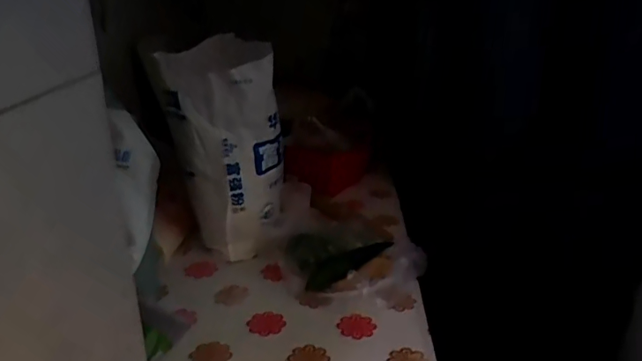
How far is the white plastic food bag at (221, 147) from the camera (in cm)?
84.0
